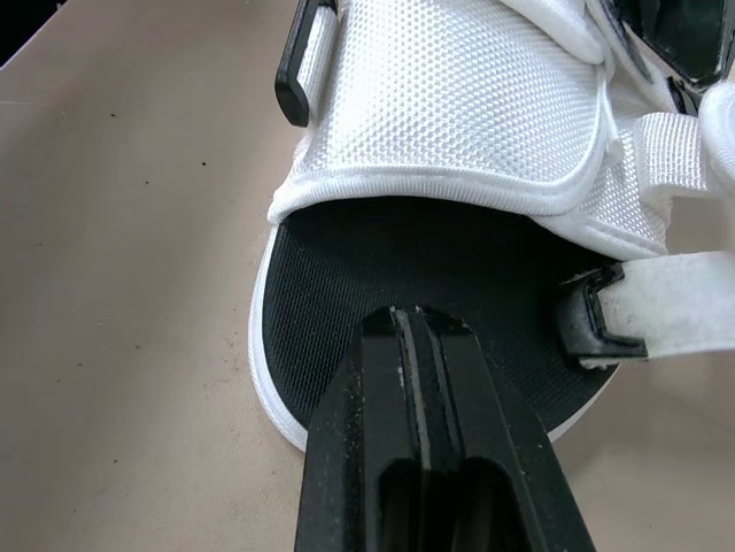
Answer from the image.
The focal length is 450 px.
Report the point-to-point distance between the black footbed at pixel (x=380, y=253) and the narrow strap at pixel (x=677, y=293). Around 6.9 cm, point to point.
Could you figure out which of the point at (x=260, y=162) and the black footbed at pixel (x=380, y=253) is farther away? I'd go with the point at (x=260, y=162).
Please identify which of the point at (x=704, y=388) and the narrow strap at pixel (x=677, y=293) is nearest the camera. Looks like the narrow strap at pixel (x=677, y=293).
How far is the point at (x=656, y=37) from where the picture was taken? Roughly 10.7 cm.
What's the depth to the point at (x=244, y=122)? Roughly 15.4 cm from the viewpoint.
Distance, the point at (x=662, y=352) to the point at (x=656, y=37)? Approximately 7.5 cm.
